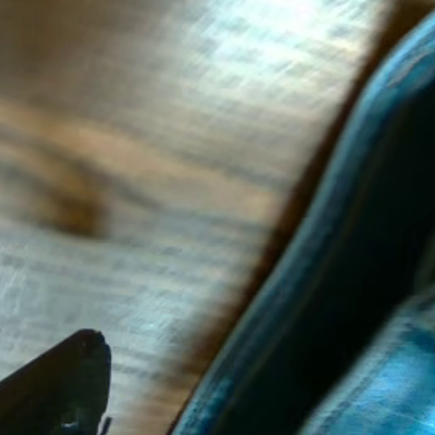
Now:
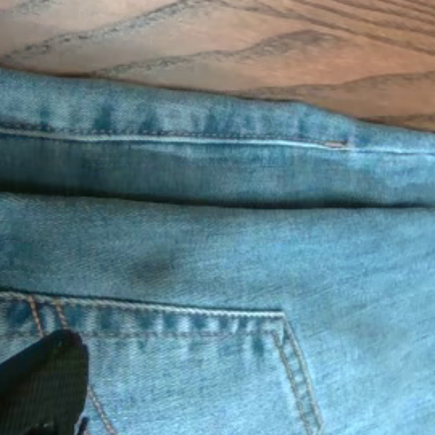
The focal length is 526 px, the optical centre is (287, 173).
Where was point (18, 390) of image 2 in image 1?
on the gripper
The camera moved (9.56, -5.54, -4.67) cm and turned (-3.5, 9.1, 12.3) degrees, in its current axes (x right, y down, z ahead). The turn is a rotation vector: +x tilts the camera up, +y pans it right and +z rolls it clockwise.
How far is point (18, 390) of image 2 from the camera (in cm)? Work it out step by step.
Match in image 1: it moves with the camera, so can't triangulate
Estimated depth ≈ 7.2 cm
